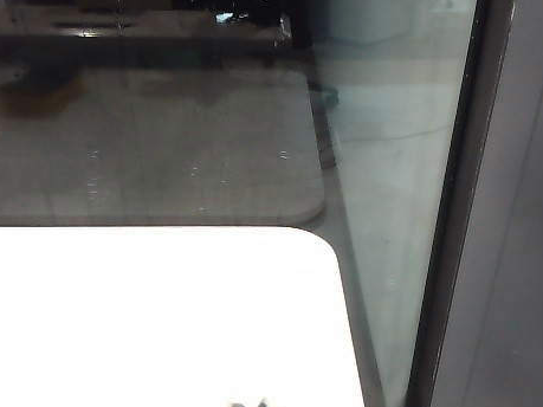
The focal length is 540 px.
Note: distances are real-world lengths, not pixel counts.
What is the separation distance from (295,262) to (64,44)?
0.244 m

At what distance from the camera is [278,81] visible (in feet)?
1.431

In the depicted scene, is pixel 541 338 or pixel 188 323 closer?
pixel 188 323

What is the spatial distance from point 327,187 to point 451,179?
0.114 metres

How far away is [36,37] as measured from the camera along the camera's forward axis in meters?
0.412

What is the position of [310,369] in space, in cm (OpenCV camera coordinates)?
(2.5, 10.5, 34.1)

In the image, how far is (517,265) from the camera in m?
0.479

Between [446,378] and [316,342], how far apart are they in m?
0.262

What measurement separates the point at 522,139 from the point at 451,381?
277mm

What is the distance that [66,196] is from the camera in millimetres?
483

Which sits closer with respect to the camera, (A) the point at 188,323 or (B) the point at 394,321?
(A) the point at 188,323

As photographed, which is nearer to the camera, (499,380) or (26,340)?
(26,340)

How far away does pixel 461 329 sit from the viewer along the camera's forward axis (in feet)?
1.708

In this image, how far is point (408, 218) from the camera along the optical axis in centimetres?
50.9

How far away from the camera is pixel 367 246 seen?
52.3cm

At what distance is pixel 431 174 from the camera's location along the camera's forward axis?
19.12 inches

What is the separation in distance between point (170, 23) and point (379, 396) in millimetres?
475

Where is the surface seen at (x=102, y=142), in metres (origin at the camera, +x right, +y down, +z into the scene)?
(-0.141, -0.051, 0.458)

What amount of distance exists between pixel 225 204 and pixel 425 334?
0.261 metres

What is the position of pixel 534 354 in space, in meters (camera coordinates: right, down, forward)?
(0.267, 0.154, 0.538)

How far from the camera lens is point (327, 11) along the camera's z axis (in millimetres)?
410
